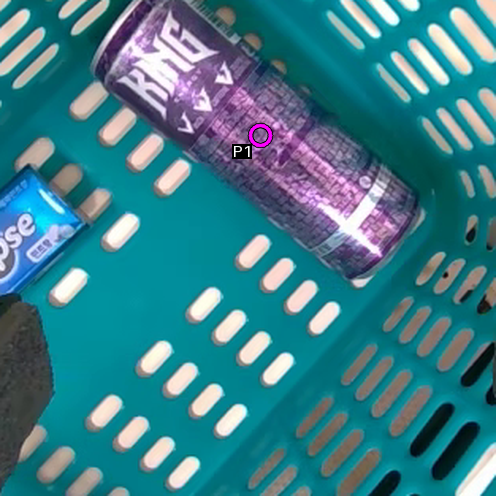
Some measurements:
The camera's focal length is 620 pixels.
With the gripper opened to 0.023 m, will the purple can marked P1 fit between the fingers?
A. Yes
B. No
B.
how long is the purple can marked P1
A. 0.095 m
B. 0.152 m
B.
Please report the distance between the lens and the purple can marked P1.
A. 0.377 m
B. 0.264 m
B.
